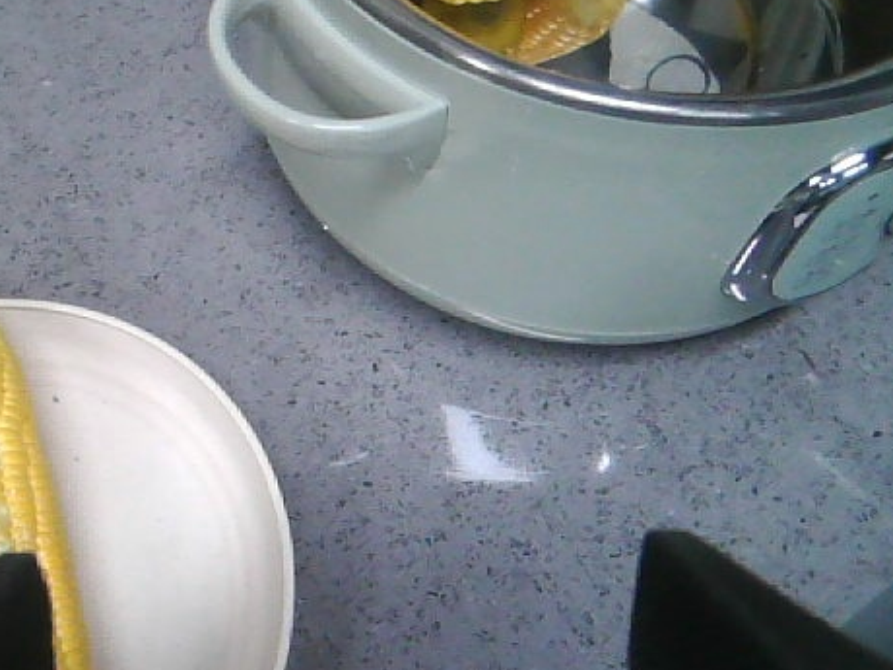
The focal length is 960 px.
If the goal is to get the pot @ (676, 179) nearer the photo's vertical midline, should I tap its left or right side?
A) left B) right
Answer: B) right
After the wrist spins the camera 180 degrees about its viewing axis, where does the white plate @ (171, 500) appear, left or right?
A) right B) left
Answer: A) right
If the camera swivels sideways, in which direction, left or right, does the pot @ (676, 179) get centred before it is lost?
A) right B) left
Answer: A) right
